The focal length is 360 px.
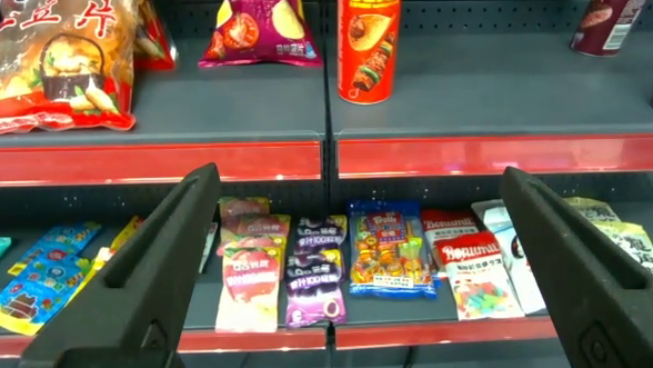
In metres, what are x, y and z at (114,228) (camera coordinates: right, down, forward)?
(-0.497, 0.105, 0.865)

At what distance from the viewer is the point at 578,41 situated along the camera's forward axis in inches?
21.23

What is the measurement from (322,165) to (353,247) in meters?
0.379

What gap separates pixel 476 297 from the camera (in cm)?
66.7

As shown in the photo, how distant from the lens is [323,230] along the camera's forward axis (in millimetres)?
774

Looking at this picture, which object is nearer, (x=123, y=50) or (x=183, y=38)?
(x=123, y=50)

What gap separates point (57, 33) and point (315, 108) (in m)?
0.284

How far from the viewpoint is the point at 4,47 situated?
0.419 metres

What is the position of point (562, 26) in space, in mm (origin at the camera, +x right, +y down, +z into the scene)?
(392, -261, 595)

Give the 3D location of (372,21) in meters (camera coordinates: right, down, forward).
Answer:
(0.048, -0.164, 0.370)

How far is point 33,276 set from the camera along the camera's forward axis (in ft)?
2.449

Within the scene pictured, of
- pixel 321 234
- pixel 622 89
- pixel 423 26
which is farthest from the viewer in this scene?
pixel 321 234

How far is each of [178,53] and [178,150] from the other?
0.257 meters

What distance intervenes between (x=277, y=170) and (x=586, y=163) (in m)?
0.331

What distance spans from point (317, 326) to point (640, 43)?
698 millimetres

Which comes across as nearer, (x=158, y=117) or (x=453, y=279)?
(x=158, y=117)

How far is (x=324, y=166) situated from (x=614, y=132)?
306mm

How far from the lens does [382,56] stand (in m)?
0.395

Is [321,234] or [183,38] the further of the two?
[321,234]

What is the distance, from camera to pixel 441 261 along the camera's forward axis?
0.711 meters

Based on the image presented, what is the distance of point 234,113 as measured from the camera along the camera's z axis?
1.337ft

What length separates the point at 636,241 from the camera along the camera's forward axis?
76.2cm

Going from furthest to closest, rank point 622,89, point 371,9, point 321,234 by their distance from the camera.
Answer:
point 321,234 > point 622,89 > point 371,9
